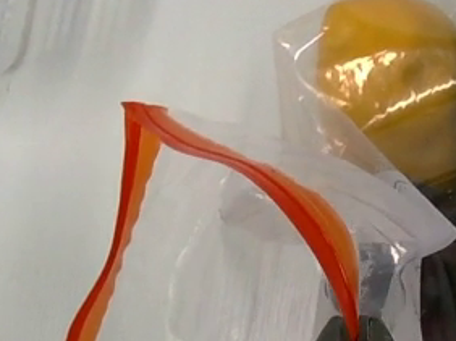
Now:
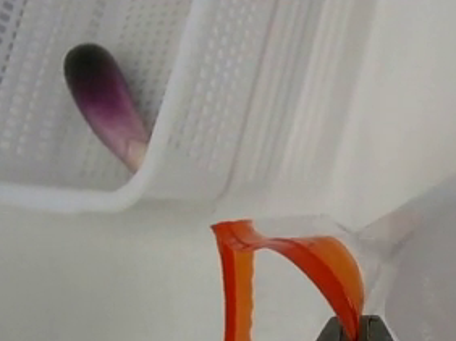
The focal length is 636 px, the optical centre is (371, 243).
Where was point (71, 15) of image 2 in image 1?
out of view
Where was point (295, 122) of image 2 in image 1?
out of view
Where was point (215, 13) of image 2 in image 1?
out of view
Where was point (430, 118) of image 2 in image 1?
out of view
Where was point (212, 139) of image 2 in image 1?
out of view
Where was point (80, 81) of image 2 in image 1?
out of view
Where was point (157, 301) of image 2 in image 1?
out of view
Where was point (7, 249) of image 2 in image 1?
out of view
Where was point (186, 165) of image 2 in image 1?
out of view
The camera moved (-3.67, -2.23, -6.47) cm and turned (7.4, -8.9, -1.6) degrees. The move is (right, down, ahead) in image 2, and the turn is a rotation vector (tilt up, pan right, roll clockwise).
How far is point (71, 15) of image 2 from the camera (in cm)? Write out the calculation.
Same point in image 1: out of view, so can't triangulate
Depth ≈ 58.2 cm
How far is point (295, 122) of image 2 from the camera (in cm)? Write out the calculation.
Same point in image 1: out of view, so can't triangulate
Depth ≈ 46.9 cm
